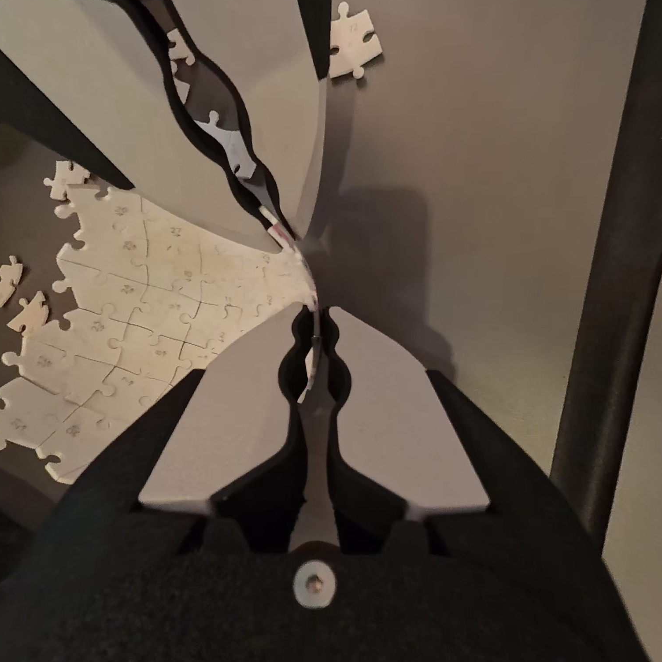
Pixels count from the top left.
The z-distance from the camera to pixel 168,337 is 18.6 centimeters.
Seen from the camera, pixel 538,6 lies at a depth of 16.4 centimeters.
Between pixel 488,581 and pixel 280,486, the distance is 3.7 centimeters.
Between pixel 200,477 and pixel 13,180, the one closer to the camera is pixel 200,477.
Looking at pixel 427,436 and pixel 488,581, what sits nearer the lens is pixel 488,581.
